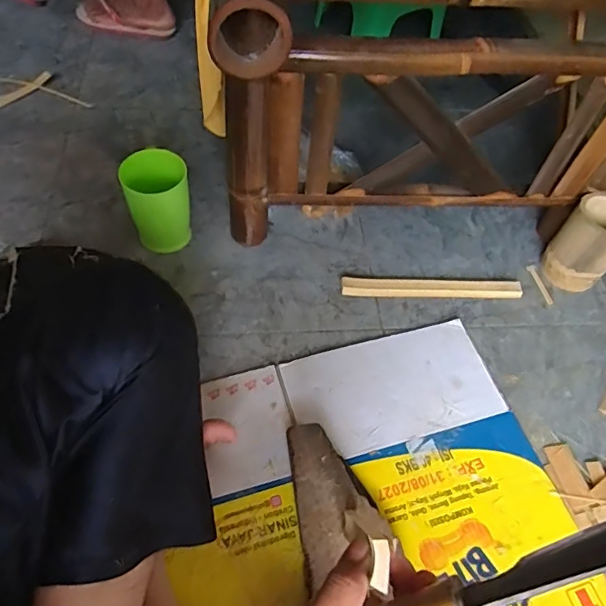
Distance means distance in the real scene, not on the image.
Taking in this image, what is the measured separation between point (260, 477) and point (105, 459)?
0.231m

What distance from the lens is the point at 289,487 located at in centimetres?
59.4

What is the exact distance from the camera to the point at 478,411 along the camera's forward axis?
66.9cm

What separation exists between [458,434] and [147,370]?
407mm

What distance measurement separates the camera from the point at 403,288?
762 mm

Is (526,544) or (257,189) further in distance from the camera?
(257,189)

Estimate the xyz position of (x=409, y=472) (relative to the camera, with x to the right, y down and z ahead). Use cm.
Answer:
(12.8, 20.5, 61.6)

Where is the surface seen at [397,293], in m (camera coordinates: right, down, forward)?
(0.139, -0.014, 0.760)

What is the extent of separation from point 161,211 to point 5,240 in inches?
10.51

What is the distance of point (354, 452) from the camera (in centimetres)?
62.4

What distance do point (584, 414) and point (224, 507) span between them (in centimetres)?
48.4

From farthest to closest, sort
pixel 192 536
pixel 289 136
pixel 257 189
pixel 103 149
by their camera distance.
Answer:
pixel 103 149 > pixel 257 189 > pixel 289 136 > pixel 192 536

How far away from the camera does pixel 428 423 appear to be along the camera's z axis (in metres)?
0.652

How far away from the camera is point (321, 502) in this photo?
1.836 ft

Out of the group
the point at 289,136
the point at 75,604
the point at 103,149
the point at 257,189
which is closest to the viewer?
the point at 75,604

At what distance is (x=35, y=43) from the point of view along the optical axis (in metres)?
1.052

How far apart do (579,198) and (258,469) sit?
1.946 feet

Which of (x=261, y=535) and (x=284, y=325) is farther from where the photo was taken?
(x=284, y=325)

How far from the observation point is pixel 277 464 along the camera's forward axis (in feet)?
1.993

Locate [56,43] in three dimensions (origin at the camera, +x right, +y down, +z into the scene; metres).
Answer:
(-0.516, -0.542, 1.056)

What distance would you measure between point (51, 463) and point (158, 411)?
9.1 cm

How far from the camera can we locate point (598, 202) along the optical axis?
0.748 meters

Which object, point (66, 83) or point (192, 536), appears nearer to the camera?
point (192, 536)
